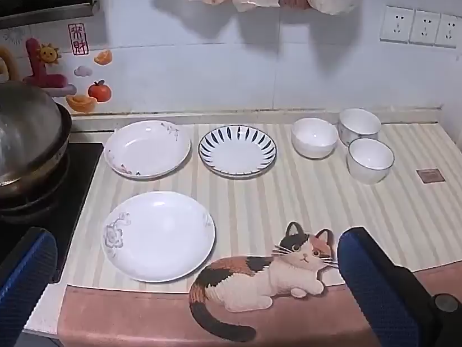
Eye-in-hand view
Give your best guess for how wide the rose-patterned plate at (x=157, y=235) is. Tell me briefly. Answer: My estimate is 20.6 centimetres.
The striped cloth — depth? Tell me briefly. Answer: I'd estimate 57.7 centimetres.
